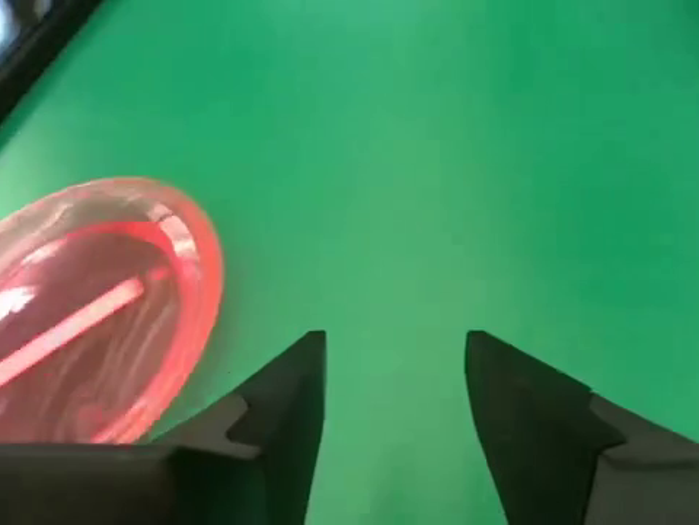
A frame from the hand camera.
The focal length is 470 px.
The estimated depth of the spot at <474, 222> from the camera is 212 millimeters.
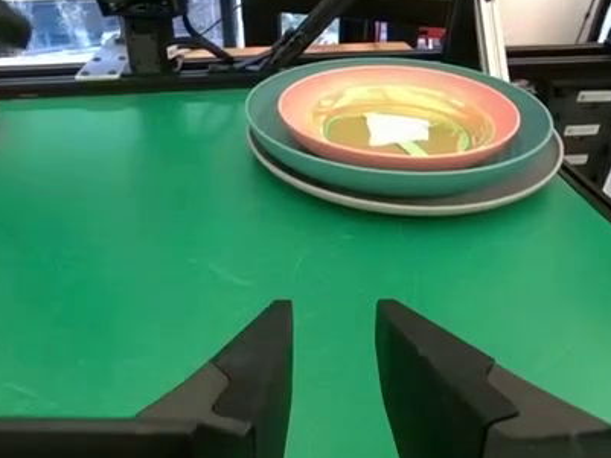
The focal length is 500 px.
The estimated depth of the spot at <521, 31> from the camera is 2956 millimeters.
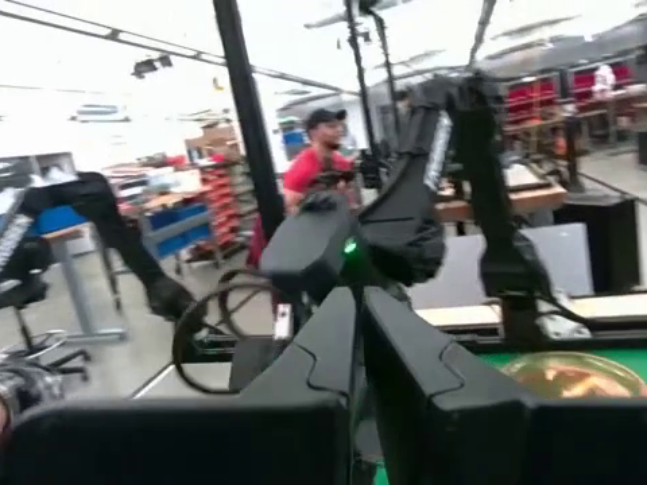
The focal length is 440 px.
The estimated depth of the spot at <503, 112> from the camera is 501 millimeters.
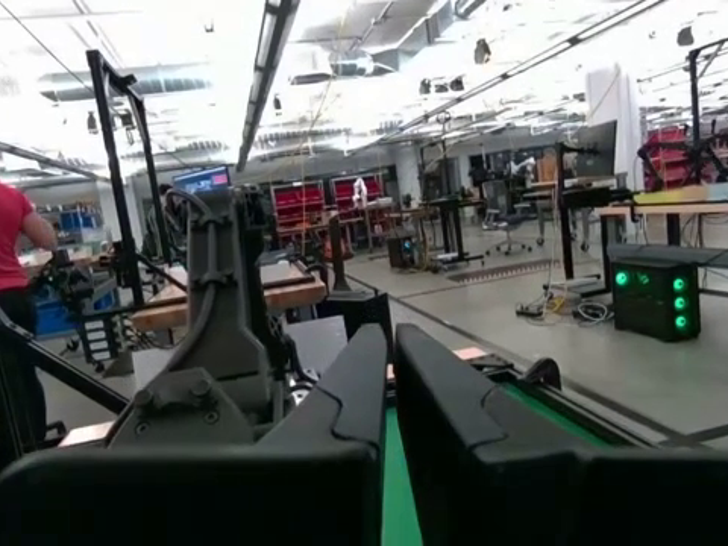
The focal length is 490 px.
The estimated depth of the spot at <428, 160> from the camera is 6271 millimeters.
